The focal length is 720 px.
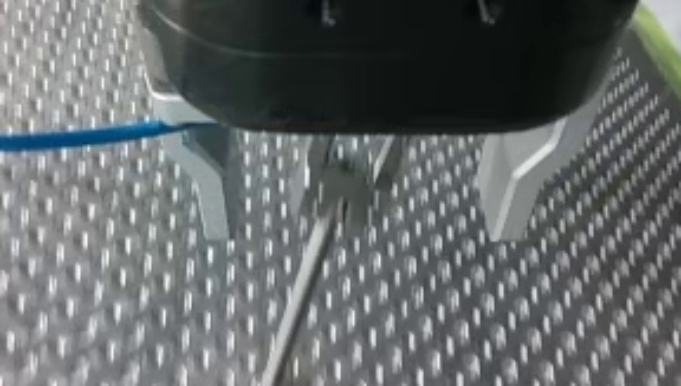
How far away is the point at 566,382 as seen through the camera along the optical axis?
363mm

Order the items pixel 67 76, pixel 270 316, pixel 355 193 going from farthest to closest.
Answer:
1. pixel 67 76
2. pixel 270 316
3. pixel 355 193

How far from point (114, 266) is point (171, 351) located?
0.176 ft

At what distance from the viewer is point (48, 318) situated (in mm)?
304

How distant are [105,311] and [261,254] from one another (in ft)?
0.281

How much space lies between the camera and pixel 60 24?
470 mm

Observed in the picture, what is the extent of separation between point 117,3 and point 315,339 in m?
0.307

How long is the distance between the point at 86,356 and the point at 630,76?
545 mm

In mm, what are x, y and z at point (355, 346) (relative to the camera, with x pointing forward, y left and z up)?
(342, -7, -73)

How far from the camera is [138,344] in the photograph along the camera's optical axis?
0.308 metres

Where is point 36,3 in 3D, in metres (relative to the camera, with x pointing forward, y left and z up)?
(0.481, 0.207, 0.129)

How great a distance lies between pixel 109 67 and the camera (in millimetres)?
451

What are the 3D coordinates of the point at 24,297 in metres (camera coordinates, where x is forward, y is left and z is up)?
(0.309, 0.137, -0.045)

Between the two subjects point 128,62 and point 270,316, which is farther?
point 128,62

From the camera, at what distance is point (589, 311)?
409mm

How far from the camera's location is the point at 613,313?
413 millimetres

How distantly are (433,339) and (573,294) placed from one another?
0.337ft

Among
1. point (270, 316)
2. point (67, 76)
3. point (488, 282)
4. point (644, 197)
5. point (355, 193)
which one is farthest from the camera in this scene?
point (644, 197)

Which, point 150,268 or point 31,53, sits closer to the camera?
point 150,268

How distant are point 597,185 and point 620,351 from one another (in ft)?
0.494

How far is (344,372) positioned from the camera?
1.077 ft

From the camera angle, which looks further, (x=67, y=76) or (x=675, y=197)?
(x=675, y=197)

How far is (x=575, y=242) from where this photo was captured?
451mm
